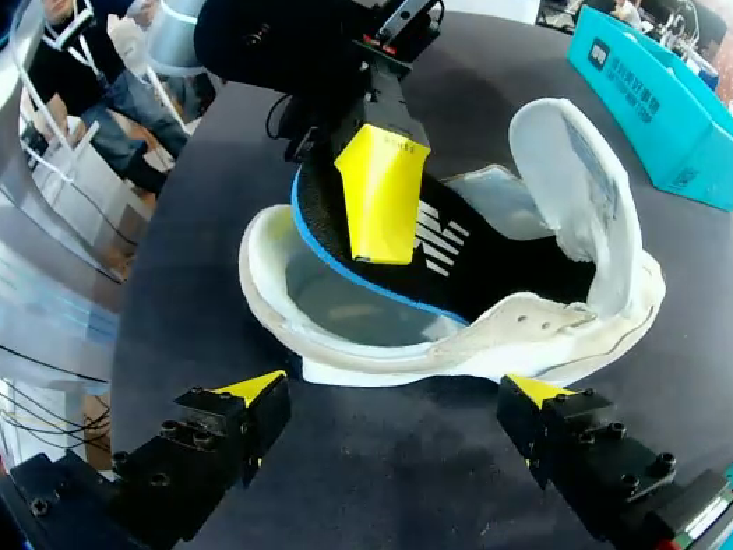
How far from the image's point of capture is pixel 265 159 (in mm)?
291

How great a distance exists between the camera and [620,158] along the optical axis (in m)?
0.256

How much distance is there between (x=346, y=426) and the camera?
18.4 cm

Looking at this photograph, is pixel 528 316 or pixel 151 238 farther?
pixel 151 238

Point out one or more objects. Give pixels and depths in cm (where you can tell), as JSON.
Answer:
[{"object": "shoe", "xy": [528, 325], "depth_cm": 10.1}, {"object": "black insole", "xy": [430, 251]}]

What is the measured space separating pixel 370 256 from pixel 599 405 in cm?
8.4

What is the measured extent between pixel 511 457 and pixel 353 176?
0.204 metres

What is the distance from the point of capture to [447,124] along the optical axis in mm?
288

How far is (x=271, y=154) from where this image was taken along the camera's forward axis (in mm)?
294

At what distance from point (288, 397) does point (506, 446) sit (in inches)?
6.21

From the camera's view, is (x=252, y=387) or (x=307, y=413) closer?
(x=252, y=387)

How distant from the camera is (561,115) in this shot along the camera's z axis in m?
0.069

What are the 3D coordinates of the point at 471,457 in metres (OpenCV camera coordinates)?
(0.069, 0.127, 0.165)

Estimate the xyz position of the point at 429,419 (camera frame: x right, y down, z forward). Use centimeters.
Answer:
(4.1, 9.9, 18.0)

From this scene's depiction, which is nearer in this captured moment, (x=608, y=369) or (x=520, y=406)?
(x=520, y=406)

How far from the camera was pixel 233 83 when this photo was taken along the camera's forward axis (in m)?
0.389

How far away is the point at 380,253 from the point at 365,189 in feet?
0.065

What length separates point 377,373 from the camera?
12.4 cm
